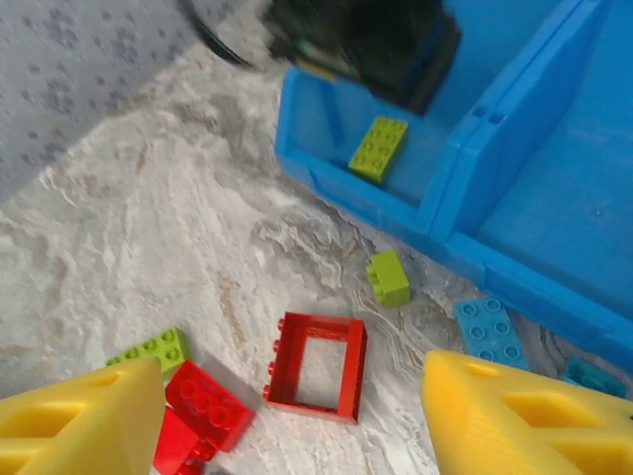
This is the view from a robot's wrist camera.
Prompt: If the image were rotated 180 degrees, which side would the blue bin at x=510, y=185 be on, left or right?
Response: Left.

Prompt: If a pan meant to centre the blue bin at x=510, y=185 went the right way but far too far, which edge of the view would the blue bin at x=510, y=185 drift toward, left or right?
Response: Left.

